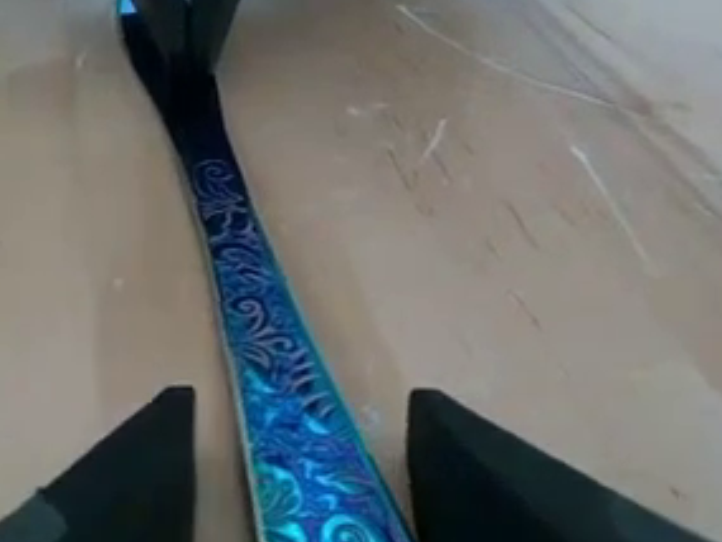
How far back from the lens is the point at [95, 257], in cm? 14.3 cm
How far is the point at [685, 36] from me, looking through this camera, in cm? 22.1 cm
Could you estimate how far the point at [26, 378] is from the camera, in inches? 4.7 in
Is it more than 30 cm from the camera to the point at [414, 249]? nope
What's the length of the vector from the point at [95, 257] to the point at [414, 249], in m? 0.057 m
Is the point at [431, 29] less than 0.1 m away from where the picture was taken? nope
